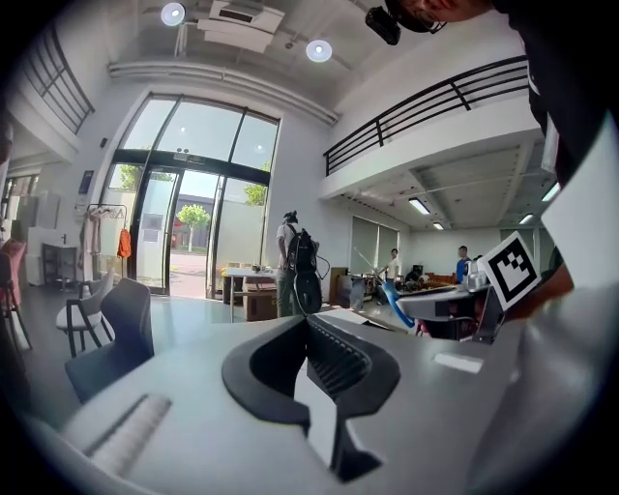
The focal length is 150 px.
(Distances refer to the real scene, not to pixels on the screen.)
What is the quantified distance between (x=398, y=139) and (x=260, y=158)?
283.7 cm

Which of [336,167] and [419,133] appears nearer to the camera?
[419,133]

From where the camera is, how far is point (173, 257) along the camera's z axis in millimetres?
2175

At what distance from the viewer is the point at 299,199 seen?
3.286m

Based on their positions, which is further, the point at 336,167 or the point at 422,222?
the point at 422,222

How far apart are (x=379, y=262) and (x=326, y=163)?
12.134 feet

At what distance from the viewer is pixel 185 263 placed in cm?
229.3

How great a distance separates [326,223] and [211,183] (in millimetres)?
2783

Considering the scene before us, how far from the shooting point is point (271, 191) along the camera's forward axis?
2948 mm

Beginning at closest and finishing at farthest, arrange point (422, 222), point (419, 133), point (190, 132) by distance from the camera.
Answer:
1. point (419, 133)
2. point (190, 132)
3. point (422, 222)

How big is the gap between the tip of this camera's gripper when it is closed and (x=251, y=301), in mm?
2167

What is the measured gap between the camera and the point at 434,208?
321.4 centimetres

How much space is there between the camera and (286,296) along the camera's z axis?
1648 mm

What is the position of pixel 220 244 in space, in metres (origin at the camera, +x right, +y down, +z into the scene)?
(-1.694, -0.015, 2.636)

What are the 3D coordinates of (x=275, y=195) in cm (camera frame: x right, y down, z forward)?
(-66.0, -105.3, 299.5)

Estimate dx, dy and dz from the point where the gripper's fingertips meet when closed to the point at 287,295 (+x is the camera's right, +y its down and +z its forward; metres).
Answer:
(-0.223, 0.541, 1.541)

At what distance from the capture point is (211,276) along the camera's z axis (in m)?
2.506

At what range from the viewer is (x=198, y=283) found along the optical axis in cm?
241.4

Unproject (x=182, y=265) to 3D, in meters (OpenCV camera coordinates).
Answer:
(-2.339, 0.390, 2.264)

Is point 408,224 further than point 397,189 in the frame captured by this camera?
Yes

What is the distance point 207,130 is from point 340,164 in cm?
322.9

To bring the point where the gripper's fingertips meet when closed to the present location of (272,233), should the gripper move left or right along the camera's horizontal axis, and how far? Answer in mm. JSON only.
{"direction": "left", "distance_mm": 707}

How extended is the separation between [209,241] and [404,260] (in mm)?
6677

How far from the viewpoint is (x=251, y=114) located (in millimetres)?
2843

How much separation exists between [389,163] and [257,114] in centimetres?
342.5

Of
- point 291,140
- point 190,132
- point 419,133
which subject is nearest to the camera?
point 419,133

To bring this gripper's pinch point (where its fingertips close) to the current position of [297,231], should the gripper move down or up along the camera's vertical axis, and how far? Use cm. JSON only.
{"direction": "up", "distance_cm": 20.7}
